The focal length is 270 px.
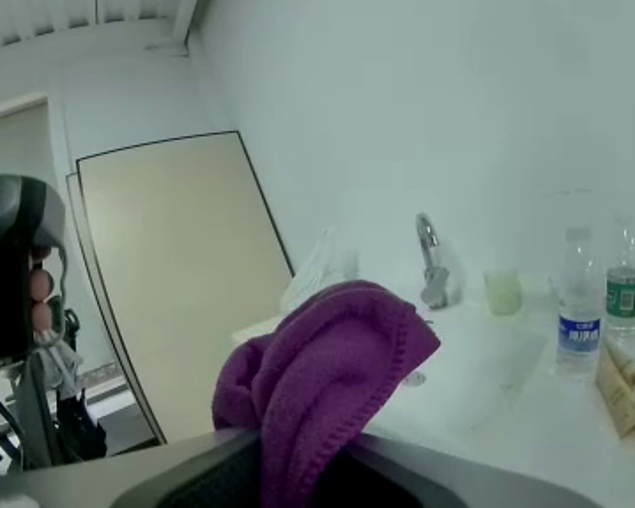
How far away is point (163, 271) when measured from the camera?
3.609 ft

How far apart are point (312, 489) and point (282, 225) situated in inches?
52.13

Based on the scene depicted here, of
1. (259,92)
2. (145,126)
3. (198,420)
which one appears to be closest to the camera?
(198,420)

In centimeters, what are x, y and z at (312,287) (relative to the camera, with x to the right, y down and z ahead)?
(-1.7, 10.8, 85.9)

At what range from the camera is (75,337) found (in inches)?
38.18

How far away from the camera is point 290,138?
1.133 m

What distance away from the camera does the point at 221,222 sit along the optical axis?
1.292 metres

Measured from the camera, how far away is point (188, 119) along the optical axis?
1.553m

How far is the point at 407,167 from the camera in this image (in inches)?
29.29

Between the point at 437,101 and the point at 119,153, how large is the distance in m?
1.386

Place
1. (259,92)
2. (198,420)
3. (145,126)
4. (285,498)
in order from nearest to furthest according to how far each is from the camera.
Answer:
(285,498), (198,420), (259,92), (145,126)

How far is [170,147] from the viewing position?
1.274 m

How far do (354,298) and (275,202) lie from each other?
131.1 centimetres

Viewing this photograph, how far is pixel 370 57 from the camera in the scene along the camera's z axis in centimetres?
73.2

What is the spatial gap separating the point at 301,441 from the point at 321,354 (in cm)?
3.1

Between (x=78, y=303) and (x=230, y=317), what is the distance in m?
1.125

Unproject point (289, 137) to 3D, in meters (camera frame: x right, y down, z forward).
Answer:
(-0.117, -0.508, 1.136)

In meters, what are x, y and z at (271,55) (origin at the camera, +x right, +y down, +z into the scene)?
(-0.190, -0.895, 1.082)

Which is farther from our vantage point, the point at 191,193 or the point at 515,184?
the point at 191,193

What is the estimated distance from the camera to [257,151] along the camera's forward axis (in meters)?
1.375

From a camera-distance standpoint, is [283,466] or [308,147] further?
[308,147]

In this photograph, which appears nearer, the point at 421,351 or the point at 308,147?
the point at 421,351

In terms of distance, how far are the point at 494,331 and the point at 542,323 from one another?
0.105 metres
